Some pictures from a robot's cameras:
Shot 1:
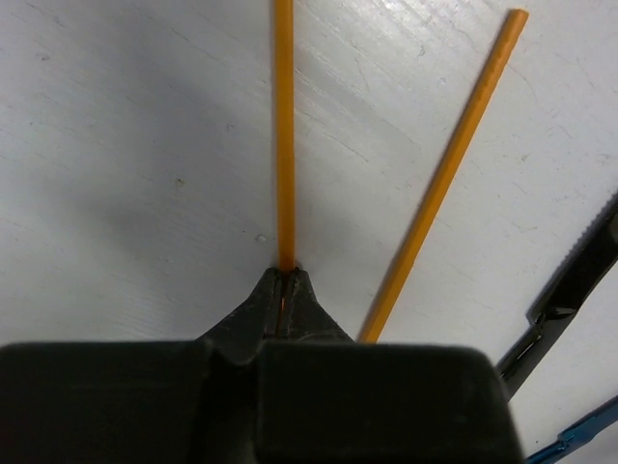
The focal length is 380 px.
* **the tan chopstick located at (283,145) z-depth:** 4.6in.
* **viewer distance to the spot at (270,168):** 4.8in.
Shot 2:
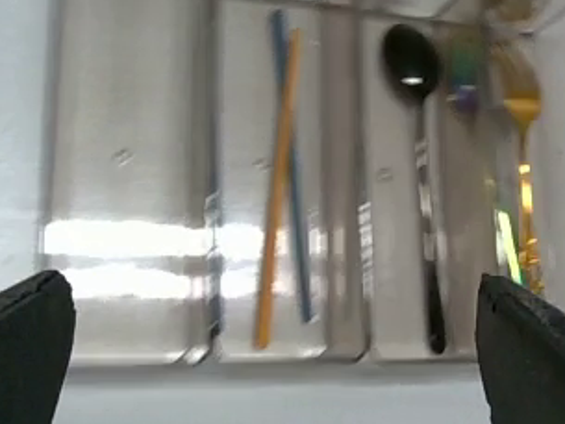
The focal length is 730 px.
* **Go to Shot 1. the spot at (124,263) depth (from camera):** 5.5in.
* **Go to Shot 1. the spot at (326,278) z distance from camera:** 6.0in.
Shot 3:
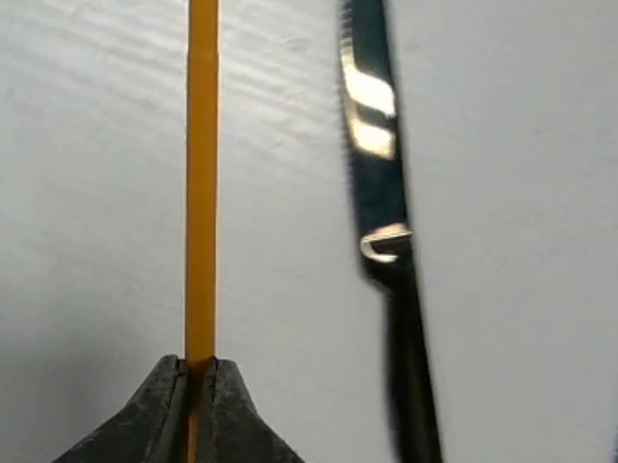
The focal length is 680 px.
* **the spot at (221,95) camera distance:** 8.8in.
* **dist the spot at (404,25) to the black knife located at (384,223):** 2.6in.
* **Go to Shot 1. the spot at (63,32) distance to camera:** 3.8in.
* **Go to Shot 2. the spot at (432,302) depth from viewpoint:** 17.3in.
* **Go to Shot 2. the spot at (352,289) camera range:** 16.8in.
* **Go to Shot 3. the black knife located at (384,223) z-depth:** 9.5in.
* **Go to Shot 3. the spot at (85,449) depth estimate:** 3.4in.
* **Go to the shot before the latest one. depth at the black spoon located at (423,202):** 17.7in.
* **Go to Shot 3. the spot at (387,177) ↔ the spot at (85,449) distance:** 6.8in.
